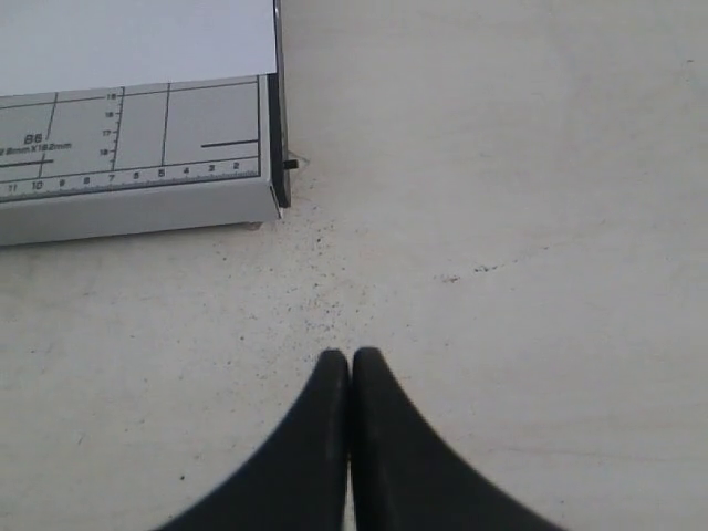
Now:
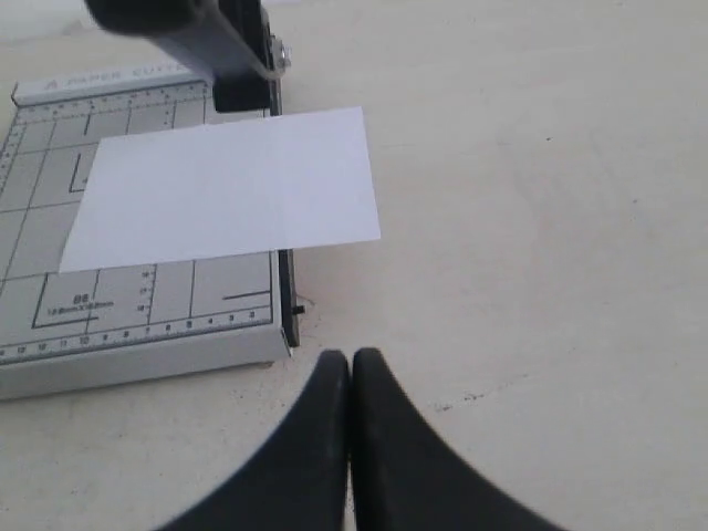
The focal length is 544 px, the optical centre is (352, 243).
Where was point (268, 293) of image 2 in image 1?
[255, 142]
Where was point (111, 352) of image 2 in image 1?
[69, 200]
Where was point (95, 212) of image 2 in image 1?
[48, 38]
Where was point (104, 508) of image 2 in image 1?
[70, 369]
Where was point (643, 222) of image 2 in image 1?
[695, 85]
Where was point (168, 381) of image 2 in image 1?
[141, 239]
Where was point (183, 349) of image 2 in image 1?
[154, 200]
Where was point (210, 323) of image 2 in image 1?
[186, 173]
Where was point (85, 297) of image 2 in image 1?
[38, 136]
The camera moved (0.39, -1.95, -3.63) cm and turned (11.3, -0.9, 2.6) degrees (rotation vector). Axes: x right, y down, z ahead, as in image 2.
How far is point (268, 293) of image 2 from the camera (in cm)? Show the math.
Match in image 1: (255, 142)
Lens distortion: small
Without the rotation = (255, 142) rotated by (-11.3, 0.9, -2.6) degrees = (263, 255)
Parallax in y = 255 - 293 = -38 px
Pixels from centre = 255 - 243 = 12 px
Depth = (focal length * move down - pixels from centre * move ahead) / parallax = (544 * (-1.95) - 12 * (-3.63)) / (-38) = (-1060.8 - (-43.56)) / (-38) = -1017.24 / (-38) = 26.8 cm
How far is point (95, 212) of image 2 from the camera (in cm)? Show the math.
Match in image 1: (48, 38)
Lens distortion: small
Without the rotation = (48, 38) rotated by (-11.3, 0.9, -2.6) degrees = (68, 167)
Parallax in y = 167 - 212 = -45 px
Pixels from centre = 167 - 243 = -76 px
Depth = (focal length * move down - pixels from centre * move ahead) / parallax = (544 * (-1.95) - (-76) * (-3.63)) / (-45) = (-1060.8 - 275.88) / (-45) = -1336.68 / (-45) = 29.7 cm
